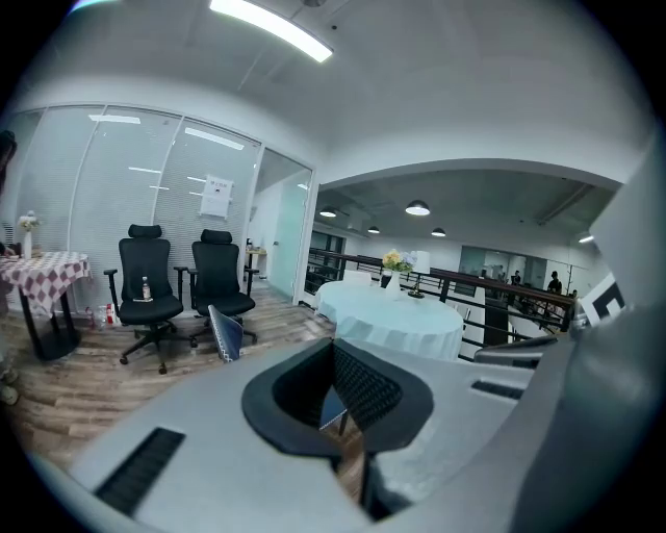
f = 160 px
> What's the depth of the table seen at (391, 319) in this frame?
2.3 feet
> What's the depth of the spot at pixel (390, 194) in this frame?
16.5 feet
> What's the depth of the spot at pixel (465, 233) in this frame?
15.3 feet
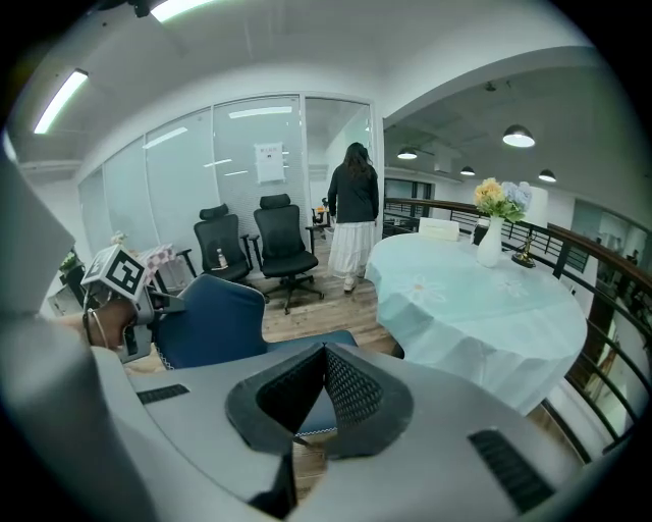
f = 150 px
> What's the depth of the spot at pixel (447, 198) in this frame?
17.0 feet
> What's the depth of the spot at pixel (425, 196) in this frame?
17.6 feet
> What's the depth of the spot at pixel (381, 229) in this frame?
7.3 feet
